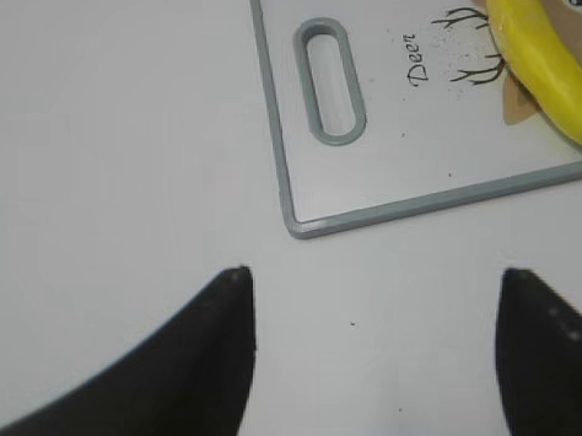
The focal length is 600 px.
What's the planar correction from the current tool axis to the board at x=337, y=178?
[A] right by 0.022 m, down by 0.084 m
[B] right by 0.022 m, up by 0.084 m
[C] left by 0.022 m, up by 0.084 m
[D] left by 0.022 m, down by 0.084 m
[D] left by 0.022 m, down by 0.084 m
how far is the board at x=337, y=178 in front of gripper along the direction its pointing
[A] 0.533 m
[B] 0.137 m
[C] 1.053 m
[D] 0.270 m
[D] 0.270 m
